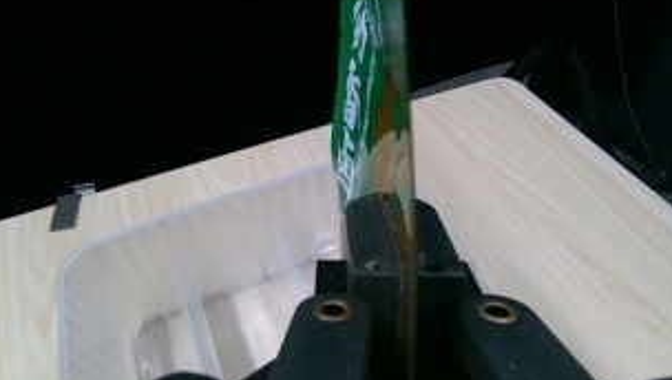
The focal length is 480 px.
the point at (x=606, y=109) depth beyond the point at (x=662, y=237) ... 936 millimeters
